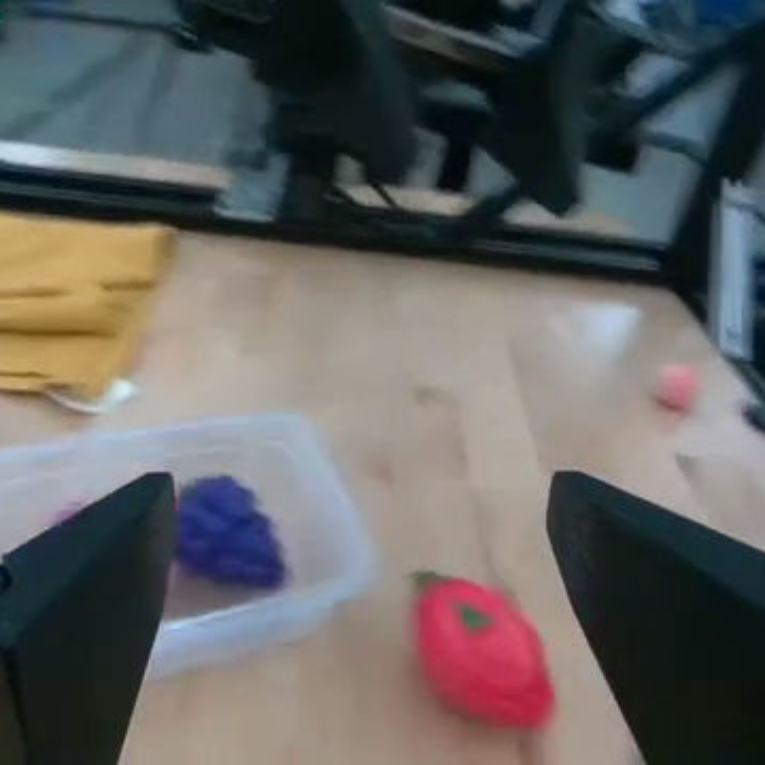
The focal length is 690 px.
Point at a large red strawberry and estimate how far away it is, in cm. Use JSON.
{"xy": [481, 651], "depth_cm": 27.8}
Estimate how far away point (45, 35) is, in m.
4.95
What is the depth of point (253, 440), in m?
0.38
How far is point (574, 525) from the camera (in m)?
0.10
